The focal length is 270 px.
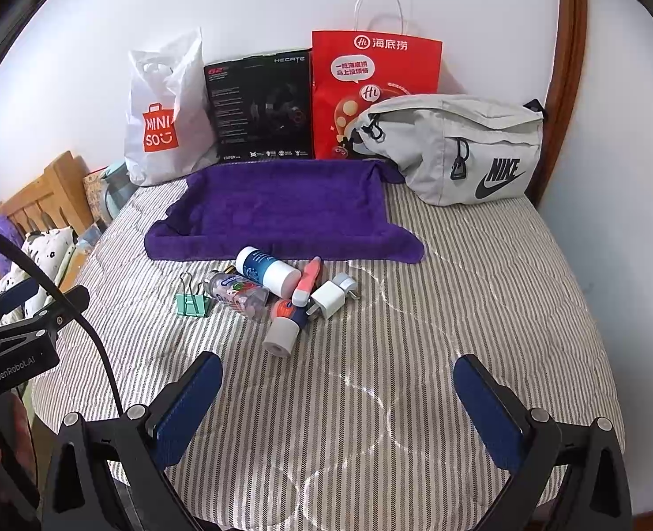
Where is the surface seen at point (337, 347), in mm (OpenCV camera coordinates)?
(11, 83, 268)

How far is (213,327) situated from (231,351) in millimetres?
42

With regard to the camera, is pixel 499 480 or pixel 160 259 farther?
pixel 160 259

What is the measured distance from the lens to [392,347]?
0.27 metres

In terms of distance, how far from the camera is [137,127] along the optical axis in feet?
1.38

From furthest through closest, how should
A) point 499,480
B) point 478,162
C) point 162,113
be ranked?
point 162,113
point 478,162
point 499,480

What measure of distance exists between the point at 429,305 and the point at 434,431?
0.15m

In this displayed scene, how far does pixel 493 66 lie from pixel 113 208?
96.8cm

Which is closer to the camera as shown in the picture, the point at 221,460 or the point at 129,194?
the point at 221,460

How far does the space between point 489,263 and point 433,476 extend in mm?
288

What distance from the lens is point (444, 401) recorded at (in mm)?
222

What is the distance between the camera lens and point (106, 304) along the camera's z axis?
314 mm

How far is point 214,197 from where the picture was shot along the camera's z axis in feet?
1.48

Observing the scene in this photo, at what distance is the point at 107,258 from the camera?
38.1 centimetres

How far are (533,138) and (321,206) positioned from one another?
1.472 feet

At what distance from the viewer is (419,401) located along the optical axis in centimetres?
22.5

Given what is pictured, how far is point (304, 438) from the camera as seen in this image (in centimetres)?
20.7

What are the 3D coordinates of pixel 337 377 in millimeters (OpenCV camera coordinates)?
(10, 108, 246)

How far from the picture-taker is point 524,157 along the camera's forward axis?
0.38 meters

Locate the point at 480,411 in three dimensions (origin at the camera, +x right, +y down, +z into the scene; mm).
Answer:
(54, 51, 74)

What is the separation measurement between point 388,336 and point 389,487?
6.13 inches

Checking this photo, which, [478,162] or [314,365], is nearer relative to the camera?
[314,365]

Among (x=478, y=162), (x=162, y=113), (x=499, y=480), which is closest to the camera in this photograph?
(x=499, y=480)
